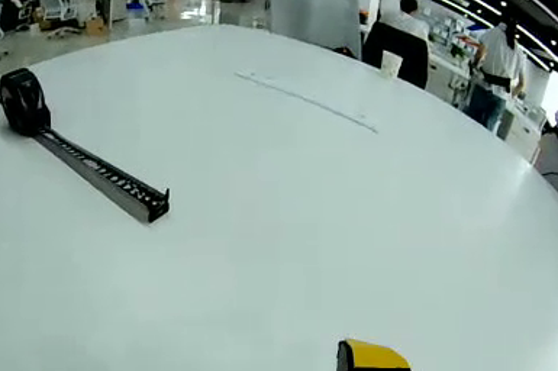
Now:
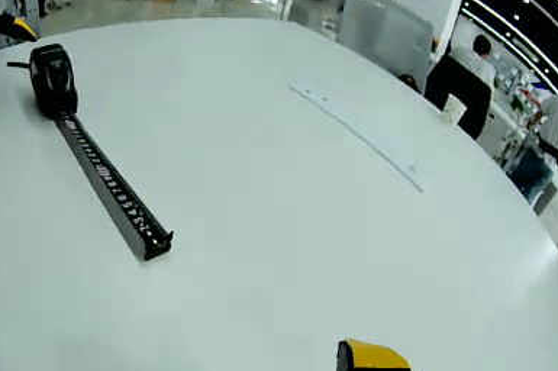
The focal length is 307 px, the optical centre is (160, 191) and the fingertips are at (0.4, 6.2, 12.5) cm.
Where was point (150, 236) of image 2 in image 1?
[148, 200]
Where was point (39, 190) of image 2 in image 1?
[33, 191]
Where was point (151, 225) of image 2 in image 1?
[146, 192]
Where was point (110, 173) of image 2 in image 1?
[98, 163]
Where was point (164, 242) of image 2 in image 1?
[162, 202]
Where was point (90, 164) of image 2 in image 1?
[76, 161]
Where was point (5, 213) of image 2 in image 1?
[4, 215]
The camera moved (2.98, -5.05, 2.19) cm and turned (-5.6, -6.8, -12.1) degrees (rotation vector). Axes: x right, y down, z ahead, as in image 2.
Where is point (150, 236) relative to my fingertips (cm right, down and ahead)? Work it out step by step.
Match in image 1: (148, 200)
Lens distortion: small
Corrected for the turn = (148, 200) rotated by (5.6, 6.8, 12.1) degrees = (186, 171)
Disparity in y = 171 − 236 = -65 px
Pixels from centre = 171 − 191 = -20 px
Depth = (focal length × move down − pixels from centre × move ahead) / disparity = (307 × (-5.05) − (-20) × 2.19) / (-65) = (-1550.35 − (-43.8)) / (-65) = -1506.55 / (-65) = 23.2 cm
Right of the camera = (x − centre x) × depth / focal length = (150 − 160) × 23.2 / 307 = -0.8 cm
Down from the camera = (y − centre y) × depth / focal length = (236 − 191) × 23.2 / 307 = 3.4 cm
Offset = (right, down, depth) − fingertips = (-0.8, 3.4, 23.2) − (0.4, 6.2, 12.5) = (-1.2, -2.8, 10.7) cm
Would the fingertips close on that exact spot? no
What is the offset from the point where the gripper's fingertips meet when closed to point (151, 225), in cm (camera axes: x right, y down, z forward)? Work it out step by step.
Match in image 1: (146, 192)
Lens distortion: small
Corrected for the turn = (146, 192) rotated by (5.6, 6.8, 12.1) degrees = (186, 163)
Disparity in y = 163 − 225 = -62 px
Pixels from centre = 163 − 191 = -28 px
Depth = (focal length × move down − pixels from centre × move ahead) / disparity = (307 × (-5.05) − (-28) × 2.19) / (-62) = (-1550.35 − (-61.32)) / (-62) = -1489.03 / (-62) = 24.0 cm
Right of the camera = (x − centre x) × depth / focal length = (151 − 160) × 24.0 / 307 = -0.7 cm
Down from the camera = (y − centre y) × depth / focal length = (225 − 191) × 24.0 / 307 = 2.7 cm
Offset = (right, down, depth) − fingertips = (-0.7, 2.7, 24.0) − (0.4, 6.2, 12.5) = (-1.1, -3.5, 11.5) cm
Would the fingertips close on that exact spot? no
